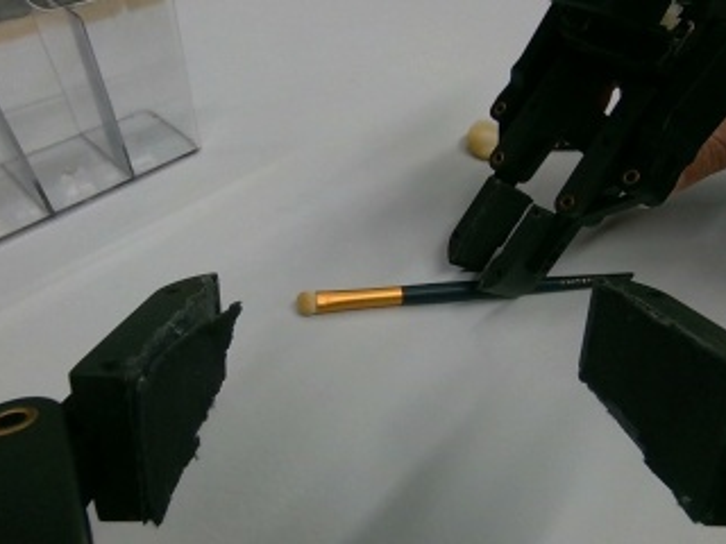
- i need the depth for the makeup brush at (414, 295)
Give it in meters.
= 0.207
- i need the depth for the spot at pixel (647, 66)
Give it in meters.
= 0.158
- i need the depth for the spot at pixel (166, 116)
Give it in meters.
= 0.247
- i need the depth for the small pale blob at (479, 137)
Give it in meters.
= 0.282
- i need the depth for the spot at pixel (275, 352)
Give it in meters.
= 0.190
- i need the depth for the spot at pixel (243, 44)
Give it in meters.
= 0.369
